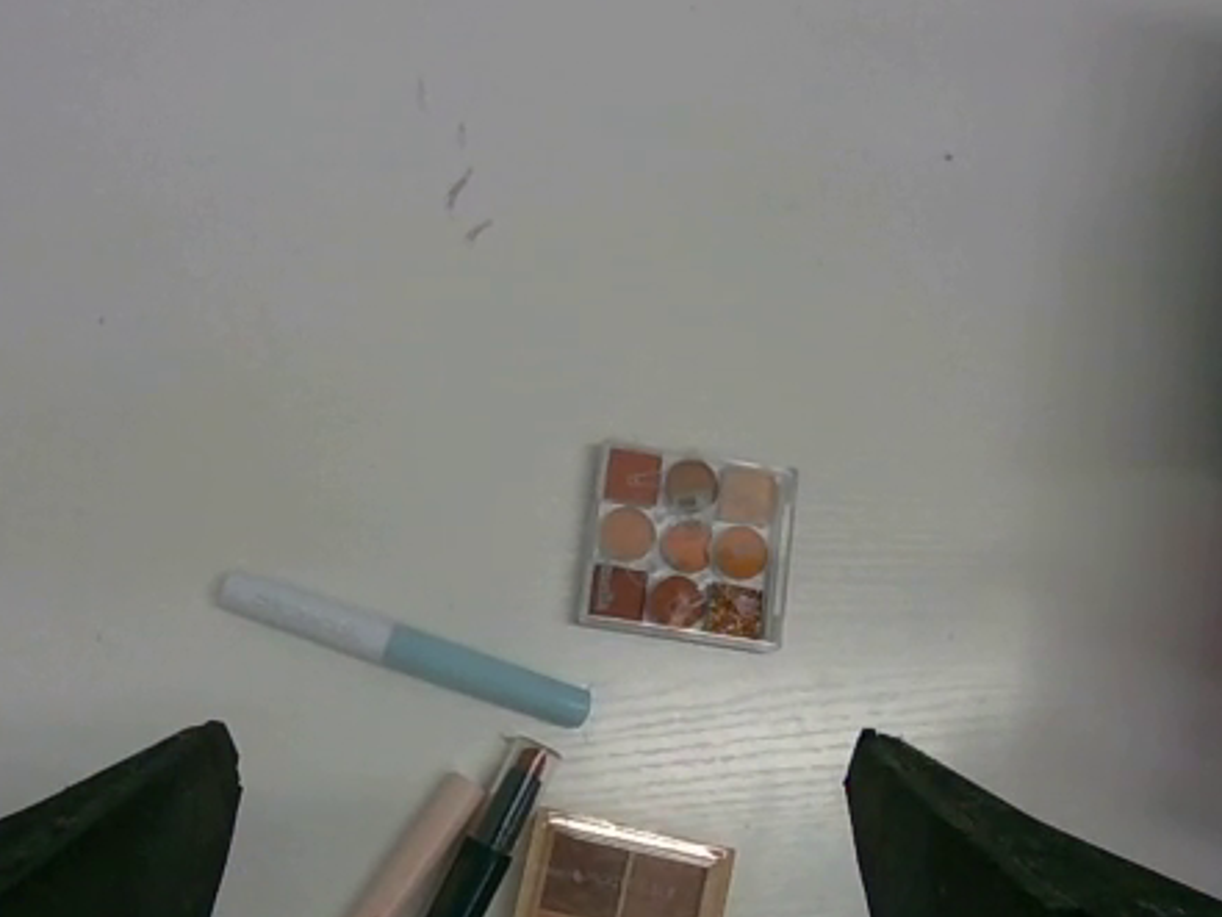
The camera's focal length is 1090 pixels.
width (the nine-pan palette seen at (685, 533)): 6.9 cm
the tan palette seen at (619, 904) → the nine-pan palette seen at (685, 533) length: 12.7 cm
